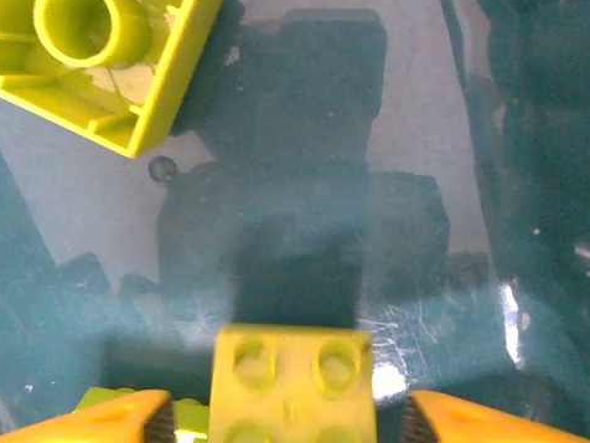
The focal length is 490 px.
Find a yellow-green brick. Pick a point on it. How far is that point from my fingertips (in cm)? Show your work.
Where the fingertips would meet: at (289, 412), depth ≈ 9.3 cm
Yellow-green brick: at (289, 384), depth ≈ 9.6 cm
Forward = object depth − fingertip depth = 9.6 − 9.3 = 0.3 cm
Right of the fingertips ≈ 0.0 cm
Down from the fingertips ≈ -0.5 cm
Total distance = √(forward² + right² + down²) = √(0.3² + 0.0² + (-0.5)²) = 0.6 cm
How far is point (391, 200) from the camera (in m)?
0.10
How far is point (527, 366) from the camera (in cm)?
11.1
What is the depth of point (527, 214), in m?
0.10
